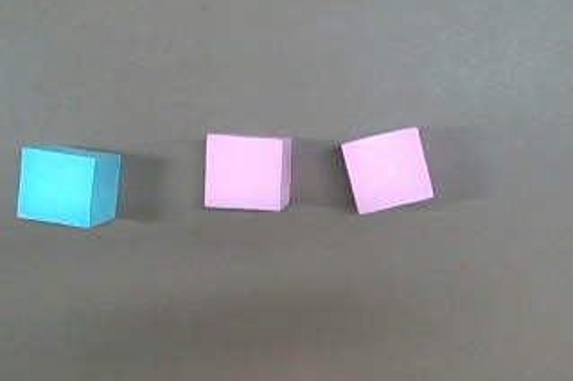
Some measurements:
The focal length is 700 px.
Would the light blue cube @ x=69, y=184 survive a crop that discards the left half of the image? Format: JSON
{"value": "no"}
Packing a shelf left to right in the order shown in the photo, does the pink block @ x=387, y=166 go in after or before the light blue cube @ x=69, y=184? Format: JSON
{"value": "after"}
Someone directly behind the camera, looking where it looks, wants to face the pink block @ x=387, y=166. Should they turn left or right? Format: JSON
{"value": "right"}
